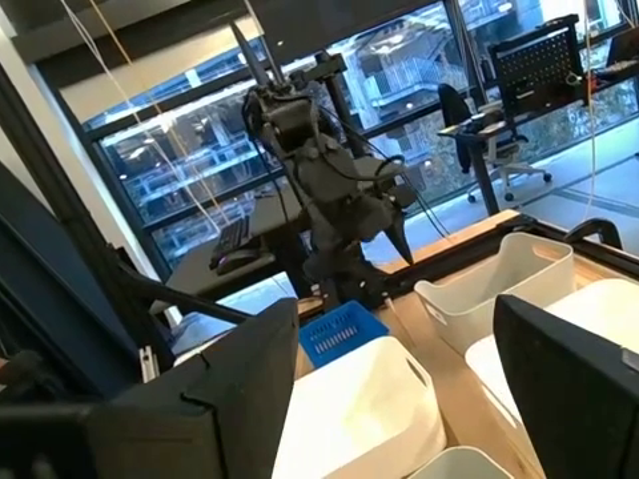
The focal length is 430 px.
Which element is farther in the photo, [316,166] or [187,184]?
[187,184]

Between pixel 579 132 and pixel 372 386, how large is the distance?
3935 mm

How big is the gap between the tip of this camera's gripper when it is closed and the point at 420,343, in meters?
0.56

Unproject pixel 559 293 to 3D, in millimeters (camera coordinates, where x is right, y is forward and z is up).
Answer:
(313, 534, -70)

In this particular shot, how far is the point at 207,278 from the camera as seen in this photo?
4.084 ft

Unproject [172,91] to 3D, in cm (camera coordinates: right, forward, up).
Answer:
(-116.4, 356.3, 118.7)

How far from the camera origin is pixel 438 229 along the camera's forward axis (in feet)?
10.48

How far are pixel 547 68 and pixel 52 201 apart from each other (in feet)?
8.00

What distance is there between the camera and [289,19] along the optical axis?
3.40m

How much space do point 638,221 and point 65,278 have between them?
3583mm

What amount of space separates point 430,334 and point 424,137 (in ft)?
10.48

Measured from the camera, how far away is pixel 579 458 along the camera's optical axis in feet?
0.22

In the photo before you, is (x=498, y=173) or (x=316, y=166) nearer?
(x=316, y=166)

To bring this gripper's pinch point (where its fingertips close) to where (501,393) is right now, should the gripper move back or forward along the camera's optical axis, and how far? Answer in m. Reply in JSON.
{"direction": "forward", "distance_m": 0.273}

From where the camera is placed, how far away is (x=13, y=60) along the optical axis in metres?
3.41

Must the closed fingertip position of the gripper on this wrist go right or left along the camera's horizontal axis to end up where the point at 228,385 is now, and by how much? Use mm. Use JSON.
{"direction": "left", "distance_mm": 34}

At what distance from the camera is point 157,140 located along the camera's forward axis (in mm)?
3673

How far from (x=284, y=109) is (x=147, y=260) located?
3586mm

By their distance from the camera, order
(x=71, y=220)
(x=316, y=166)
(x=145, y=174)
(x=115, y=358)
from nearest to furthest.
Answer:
(x=316, y=166), (x=71, y=220), (x=115, y=358), (x=145, y=174)

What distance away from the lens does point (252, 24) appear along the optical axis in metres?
3.43

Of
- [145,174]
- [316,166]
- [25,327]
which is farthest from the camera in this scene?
[145,174]

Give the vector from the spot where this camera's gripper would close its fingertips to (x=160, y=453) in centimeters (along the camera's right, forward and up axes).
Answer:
(-3.8, -6.1, -0.4)

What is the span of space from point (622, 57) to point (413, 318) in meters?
2.90

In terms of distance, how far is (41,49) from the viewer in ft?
11.22

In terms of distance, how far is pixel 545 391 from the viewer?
7.8 cm

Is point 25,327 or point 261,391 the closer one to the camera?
point 261,391

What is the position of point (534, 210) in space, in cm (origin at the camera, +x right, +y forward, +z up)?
(159.5, 306.1, 21.3)
